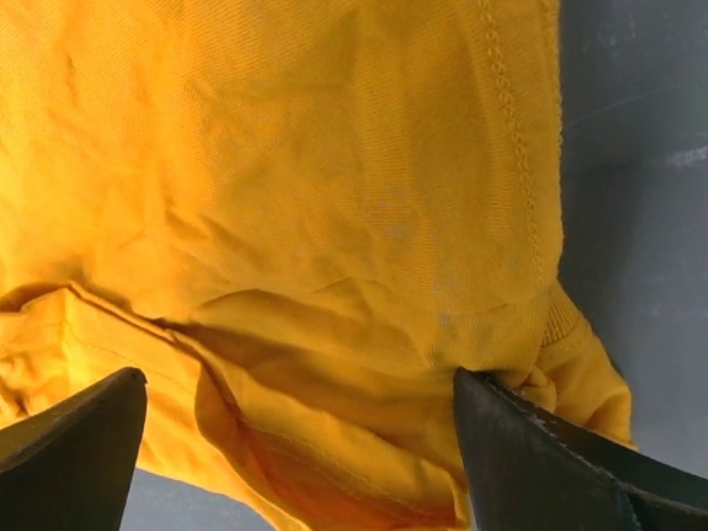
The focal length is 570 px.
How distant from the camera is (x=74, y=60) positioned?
132 millimetres

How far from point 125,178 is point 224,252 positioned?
3.6cm

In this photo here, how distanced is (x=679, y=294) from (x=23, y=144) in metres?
0.168

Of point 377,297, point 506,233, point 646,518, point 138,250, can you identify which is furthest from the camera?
point 138,250

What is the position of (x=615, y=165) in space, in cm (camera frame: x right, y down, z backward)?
(5.6, -2.1, -12.8)

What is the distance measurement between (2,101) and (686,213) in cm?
16.6

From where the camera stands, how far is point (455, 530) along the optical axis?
14.3cm

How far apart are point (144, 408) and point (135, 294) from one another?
34 millimetres

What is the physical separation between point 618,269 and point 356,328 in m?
0.062

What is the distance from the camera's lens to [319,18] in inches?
4.14

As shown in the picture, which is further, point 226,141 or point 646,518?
point 226,141

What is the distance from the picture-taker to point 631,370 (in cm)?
14.4

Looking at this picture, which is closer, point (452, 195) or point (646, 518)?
point (646, 518)

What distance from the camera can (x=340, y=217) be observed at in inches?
4.90

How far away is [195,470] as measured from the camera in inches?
6.61

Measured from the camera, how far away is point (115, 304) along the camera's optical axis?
162 millimetres

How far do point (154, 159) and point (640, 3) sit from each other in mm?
110

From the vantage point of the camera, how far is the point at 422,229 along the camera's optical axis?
11.6 cm

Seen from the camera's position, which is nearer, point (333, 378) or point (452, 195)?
point (452, 195)

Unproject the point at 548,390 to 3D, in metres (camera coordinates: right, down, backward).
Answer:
(0.044, 0.028, -0.130)

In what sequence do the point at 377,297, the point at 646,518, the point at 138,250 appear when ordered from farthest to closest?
1. the point at 138,250
2. the point at 377,297
3. the point at 646,518

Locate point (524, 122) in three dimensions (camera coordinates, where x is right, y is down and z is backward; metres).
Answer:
(0.029, -0.024, -0.101)

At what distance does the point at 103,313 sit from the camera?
0.160 meters
